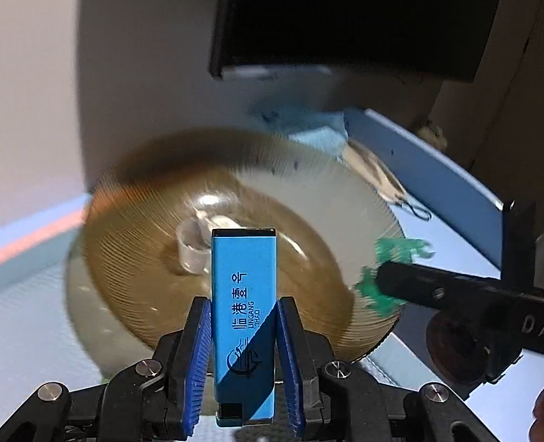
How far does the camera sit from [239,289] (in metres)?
0.113

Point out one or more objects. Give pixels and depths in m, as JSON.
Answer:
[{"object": "blue lighter", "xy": [244, 320], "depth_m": 0.111}]

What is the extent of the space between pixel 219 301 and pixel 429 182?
46.5cm

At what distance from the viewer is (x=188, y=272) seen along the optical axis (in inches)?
11.25

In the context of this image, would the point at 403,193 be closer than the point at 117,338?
No

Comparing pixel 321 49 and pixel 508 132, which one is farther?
pixel 508 132

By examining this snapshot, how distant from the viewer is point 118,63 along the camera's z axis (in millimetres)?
268

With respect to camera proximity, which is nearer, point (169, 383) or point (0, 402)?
point (169, 383)

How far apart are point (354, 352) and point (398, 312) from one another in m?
0.046

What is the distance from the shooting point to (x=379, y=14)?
1.055 ft

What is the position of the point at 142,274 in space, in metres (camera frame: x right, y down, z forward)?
(-0.108, 0.045, 0.255)

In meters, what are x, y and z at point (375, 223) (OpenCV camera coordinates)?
(0.103, 0.002, 0.316)

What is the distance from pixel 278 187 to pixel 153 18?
0.231 meters

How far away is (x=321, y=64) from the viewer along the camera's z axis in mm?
314

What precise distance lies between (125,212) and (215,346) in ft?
0.660

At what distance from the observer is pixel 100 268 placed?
205 mm

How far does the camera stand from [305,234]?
35.8 cm

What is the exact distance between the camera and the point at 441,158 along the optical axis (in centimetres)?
45.2
